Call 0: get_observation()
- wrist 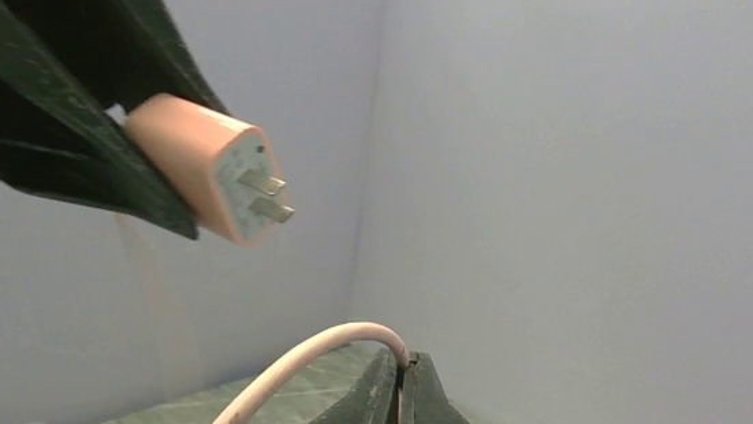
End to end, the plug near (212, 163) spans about 5.7 centimetres.
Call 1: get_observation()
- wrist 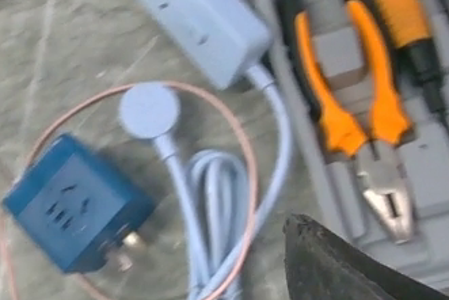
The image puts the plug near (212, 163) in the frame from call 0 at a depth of 18.5 centimetres.
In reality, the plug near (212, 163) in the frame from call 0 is 3.4 centimetres wide.
